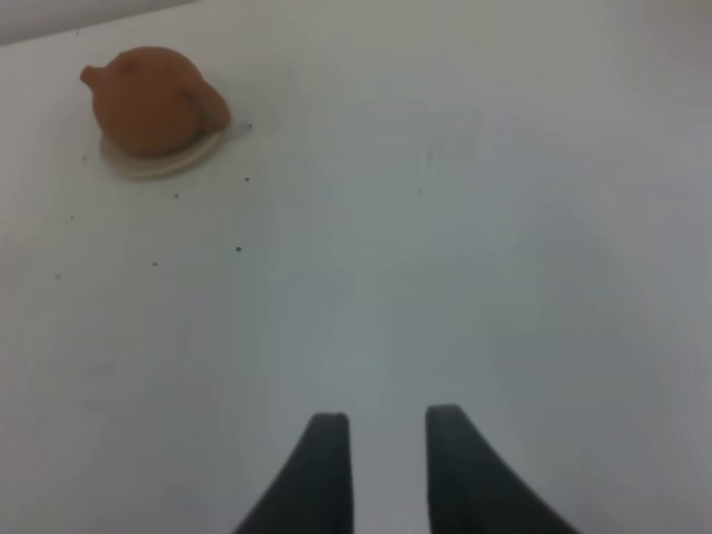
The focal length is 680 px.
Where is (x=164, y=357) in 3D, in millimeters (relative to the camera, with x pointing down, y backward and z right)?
(57, -434, -124)

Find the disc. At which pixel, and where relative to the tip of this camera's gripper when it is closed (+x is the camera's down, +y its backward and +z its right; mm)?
(156, 167), offset (-110, -421, -163)

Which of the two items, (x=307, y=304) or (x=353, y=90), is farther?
(x=353, y=90)

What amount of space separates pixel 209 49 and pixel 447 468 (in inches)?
24.22

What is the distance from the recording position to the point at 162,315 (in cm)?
45.5

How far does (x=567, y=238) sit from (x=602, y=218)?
2.7 centimetres

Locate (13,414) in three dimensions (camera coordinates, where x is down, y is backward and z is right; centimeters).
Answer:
(9.2, -43.0, -21.6)

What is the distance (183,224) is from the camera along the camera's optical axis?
507 mm

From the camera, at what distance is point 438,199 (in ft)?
1.544

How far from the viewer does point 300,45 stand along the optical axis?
618 millimetres

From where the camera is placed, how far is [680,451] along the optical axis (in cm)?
34.0

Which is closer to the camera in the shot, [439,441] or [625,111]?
[439,441]

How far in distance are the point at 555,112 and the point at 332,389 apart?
266 mm

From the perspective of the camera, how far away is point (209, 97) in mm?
531

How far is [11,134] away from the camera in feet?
2.031

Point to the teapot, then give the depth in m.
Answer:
[151,100], 0.503 m

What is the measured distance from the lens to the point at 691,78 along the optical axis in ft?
1.625

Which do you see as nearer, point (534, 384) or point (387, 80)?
point (534, 384)

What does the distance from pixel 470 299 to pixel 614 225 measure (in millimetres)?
104
